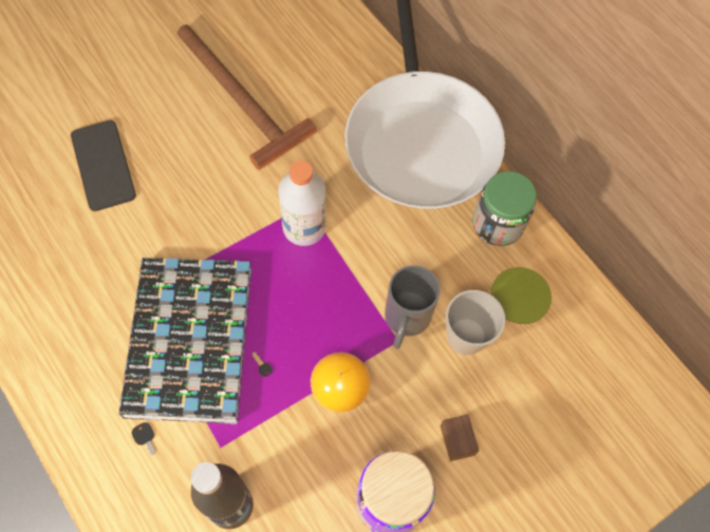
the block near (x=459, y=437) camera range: 1.07 meters
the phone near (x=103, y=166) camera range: 1.25 meters
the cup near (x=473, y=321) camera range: 1.17 meters
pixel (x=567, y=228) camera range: 1.46 meters
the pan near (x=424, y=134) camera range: 1.29 meters
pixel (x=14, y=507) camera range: 1.66 meters
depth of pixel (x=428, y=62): 1.56 meters
